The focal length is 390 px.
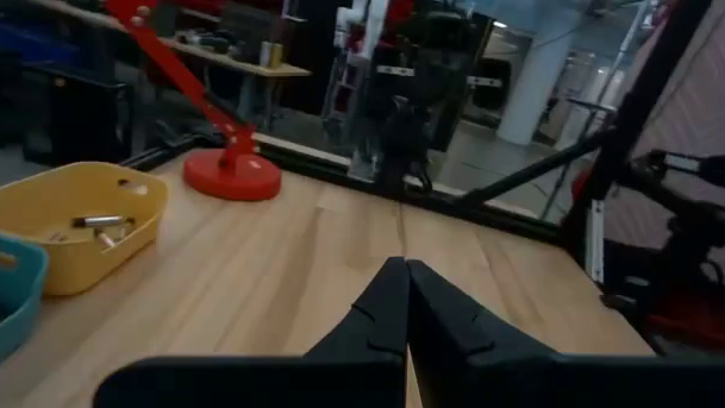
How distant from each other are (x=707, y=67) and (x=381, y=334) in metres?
1.68

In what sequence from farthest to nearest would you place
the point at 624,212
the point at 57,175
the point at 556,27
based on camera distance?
the point at 556,27
the point at 624,212
the point at 57,175

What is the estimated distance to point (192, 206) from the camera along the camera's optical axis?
50.7cm

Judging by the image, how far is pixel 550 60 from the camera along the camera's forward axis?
406.3 cm

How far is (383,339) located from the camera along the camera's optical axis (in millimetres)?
61

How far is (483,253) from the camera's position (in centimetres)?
61.1

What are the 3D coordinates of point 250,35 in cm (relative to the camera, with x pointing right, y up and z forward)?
(-75.5, 114.3, 261.7)

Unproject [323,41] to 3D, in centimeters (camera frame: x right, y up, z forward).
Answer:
(-33.6, 140.1, 332.3)

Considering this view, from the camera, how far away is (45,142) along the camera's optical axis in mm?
2125

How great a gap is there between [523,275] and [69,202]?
1.925ft

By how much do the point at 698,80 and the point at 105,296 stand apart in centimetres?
169.6

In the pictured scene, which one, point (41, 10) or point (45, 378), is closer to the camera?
point (45, 378)

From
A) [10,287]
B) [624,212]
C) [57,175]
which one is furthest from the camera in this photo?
[624,212]

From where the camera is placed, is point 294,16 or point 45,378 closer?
point 45,378

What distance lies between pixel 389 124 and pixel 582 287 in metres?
0.41

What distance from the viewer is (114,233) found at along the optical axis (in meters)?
0.40

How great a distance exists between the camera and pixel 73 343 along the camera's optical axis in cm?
28.2

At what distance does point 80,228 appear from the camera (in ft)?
1.29

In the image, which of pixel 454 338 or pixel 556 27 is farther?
pixel 556 27

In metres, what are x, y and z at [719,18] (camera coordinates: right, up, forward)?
(1.149, 0.597, 1.220)

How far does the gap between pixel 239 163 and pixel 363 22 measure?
2168mm

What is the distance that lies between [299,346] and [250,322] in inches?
1.96

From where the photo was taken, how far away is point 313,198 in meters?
0.64
